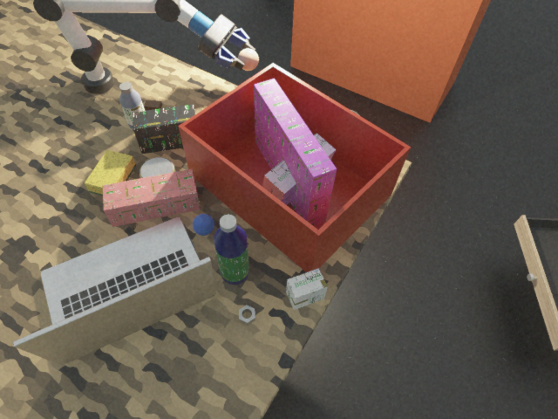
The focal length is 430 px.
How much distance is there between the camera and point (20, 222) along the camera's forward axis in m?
0.986

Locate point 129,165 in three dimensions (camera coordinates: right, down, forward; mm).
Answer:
(-369, -109, 1053)

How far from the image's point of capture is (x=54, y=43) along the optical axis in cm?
136.5

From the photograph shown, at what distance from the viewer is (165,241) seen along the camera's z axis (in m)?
0.953

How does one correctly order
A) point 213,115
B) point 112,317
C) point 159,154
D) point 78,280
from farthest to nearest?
point 159,154, point 213,115, point 78,280, point 112,317

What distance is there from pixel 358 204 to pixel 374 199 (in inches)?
3.57

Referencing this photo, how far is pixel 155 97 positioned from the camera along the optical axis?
4.042ft

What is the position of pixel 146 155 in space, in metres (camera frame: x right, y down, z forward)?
(-0.342, -0.139, 1.107)

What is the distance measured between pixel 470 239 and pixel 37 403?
1.743 meters

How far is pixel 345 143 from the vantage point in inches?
41.04

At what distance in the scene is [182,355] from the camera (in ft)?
2.710

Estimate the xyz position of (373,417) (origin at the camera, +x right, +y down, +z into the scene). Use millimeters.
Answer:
(330, 725, 1512)

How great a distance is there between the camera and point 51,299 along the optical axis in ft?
2.853

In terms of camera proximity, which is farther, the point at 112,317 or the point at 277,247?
the point at 277,247

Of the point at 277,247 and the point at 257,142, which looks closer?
the point at 277,247

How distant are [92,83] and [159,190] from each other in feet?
1.565

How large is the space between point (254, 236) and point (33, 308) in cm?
48.1

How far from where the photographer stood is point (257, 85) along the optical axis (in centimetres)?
97.7

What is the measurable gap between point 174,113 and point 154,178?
0.636 feet

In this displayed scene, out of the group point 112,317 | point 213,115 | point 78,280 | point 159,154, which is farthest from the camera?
point 159,154

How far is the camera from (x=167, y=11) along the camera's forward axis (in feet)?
3.609

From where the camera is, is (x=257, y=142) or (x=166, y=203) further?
(x=257, y=142)

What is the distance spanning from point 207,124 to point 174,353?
505 mm
